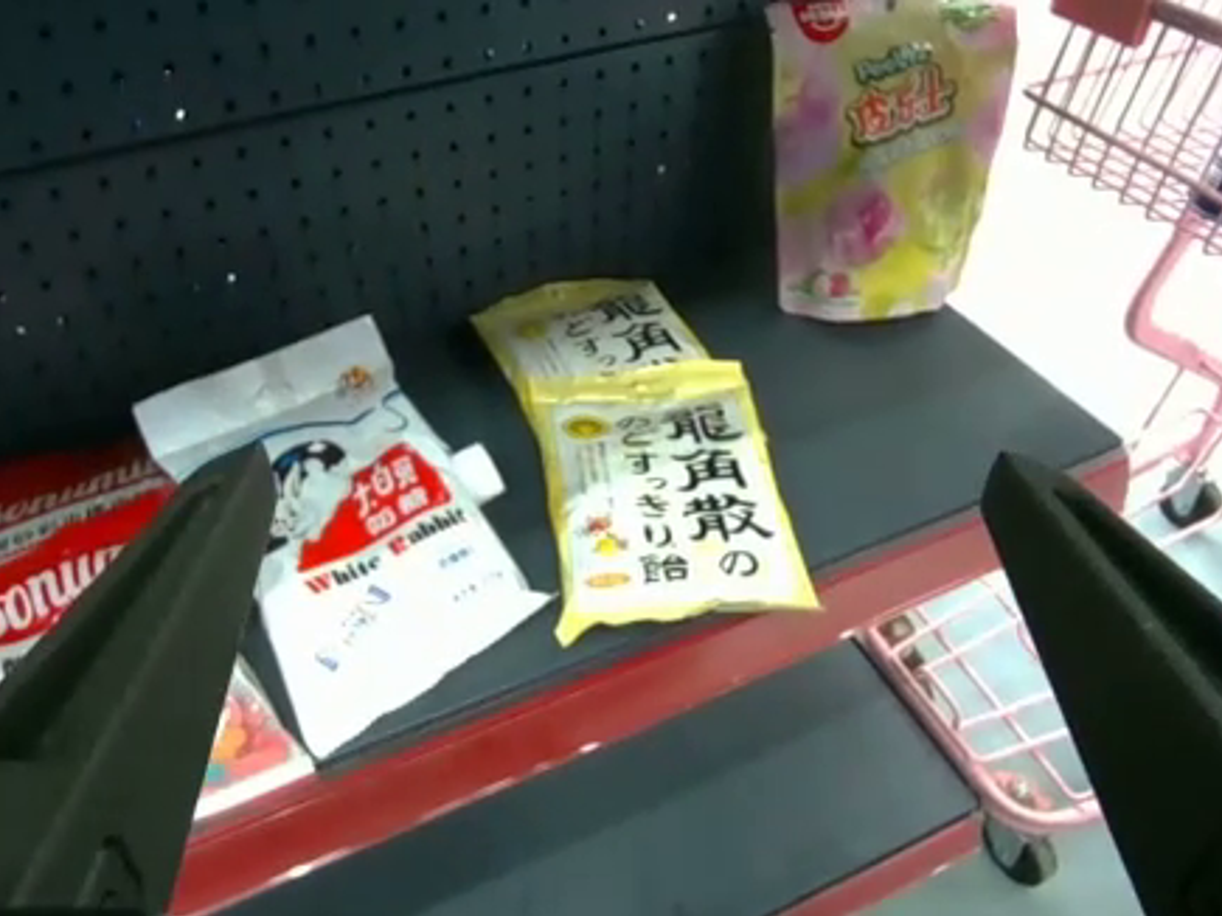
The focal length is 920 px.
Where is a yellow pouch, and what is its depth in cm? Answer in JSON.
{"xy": [675, 543], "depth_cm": 47.3}
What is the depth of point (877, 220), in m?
0.598
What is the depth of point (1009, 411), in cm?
57.9
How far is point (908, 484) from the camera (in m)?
0.534
